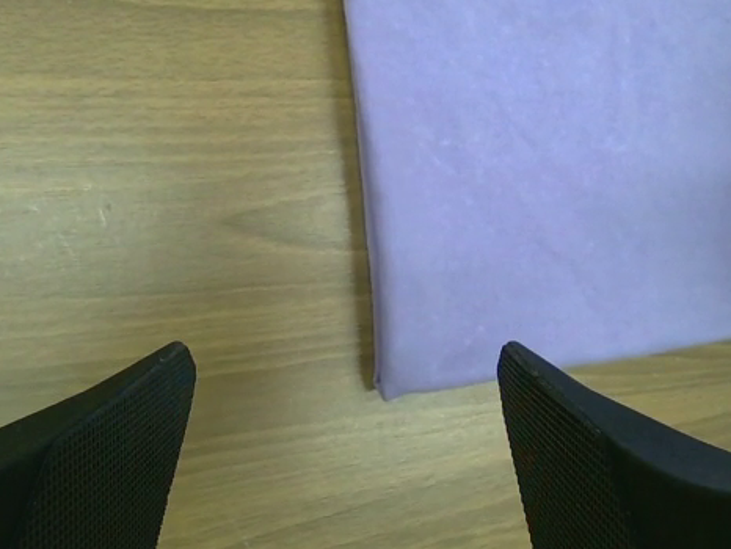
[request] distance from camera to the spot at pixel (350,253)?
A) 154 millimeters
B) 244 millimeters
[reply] B
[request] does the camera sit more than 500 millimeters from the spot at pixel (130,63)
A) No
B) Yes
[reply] A
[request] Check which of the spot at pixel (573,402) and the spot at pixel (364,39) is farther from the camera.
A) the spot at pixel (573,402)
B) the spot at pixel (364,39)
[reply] B
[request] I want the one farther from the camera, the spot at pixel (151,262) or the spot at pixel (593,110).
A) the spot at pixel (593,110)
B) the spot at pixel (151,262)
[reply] A
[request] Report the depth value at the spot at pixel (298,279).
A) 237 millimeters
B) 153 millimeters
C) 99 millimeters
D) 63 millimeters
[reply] A
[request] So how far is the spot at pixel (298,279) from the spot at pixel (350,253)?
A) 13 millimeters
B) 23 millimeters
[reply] B
